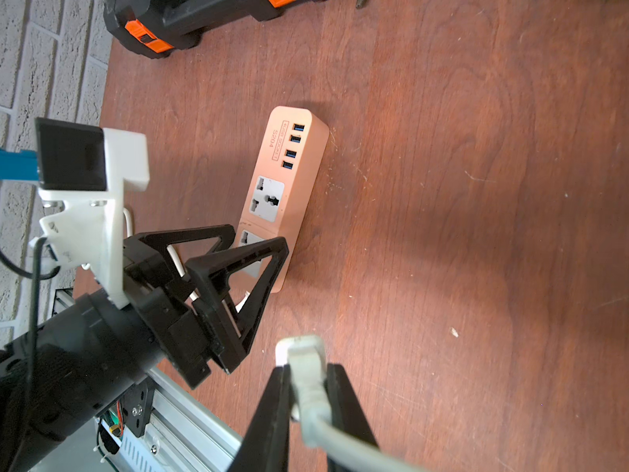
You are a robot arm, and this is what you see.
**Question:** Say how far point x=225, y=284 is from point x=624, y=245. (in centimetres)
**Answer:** 22.9

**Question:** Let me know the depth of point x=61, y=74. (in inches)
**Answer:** 21.0

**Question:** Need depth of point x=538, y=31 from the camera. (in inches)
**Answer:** 6.6

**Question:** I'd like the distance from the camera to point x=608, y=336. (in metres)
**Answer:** 0.144

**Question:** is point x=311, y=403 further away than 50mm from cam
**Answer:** Yes.

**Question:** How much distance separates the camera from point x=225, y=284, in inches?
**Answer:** 6.9

